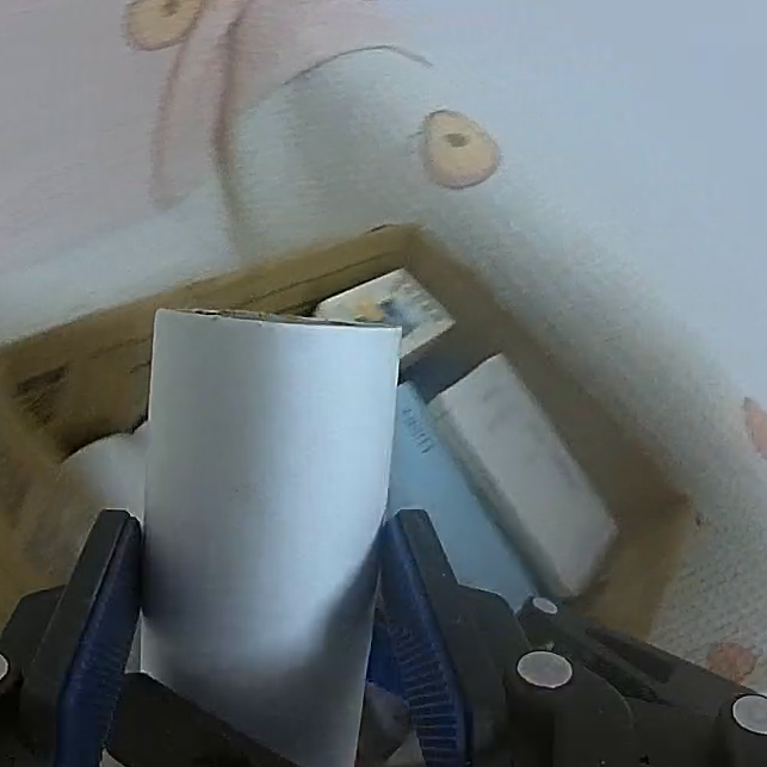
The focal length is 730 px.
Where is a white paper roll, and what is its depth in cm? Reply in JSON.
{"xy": [271, 416], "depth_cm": 10.3}
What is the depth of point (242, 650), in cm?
10.7
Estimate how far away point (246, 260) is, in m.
0.554
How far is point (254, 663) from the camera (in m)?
0.107
